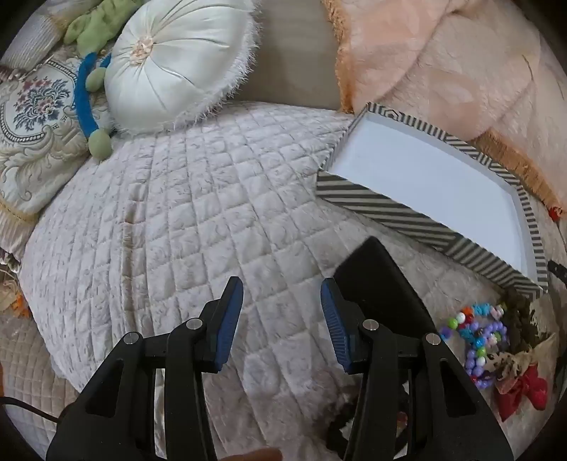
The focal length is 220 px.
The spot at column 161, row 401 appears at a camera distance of 4 in.
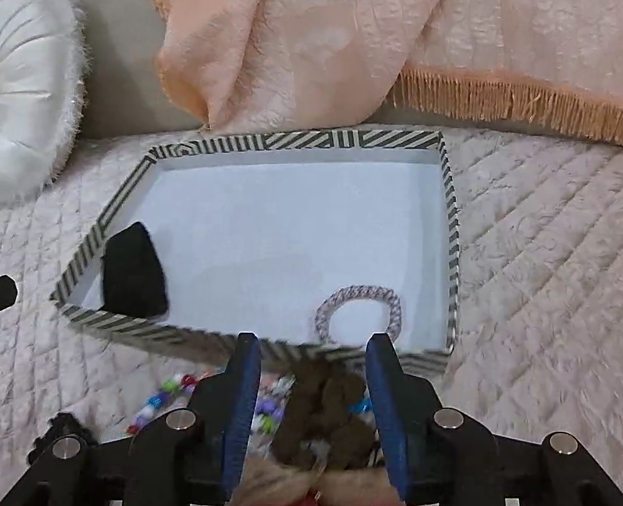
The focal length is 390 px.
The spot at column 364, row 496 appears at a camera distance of 6 in.
